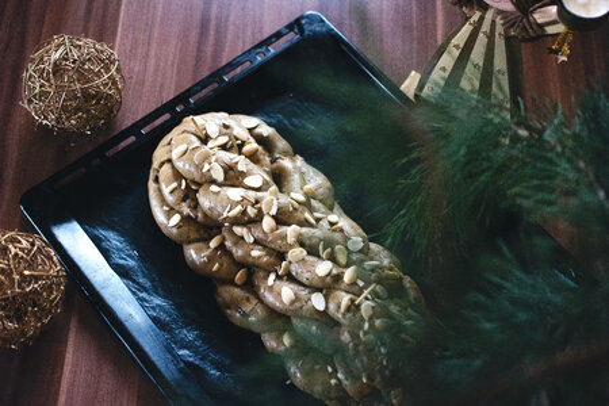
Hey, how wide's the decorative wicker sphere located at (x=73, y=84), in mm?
Approx. 103 mm.
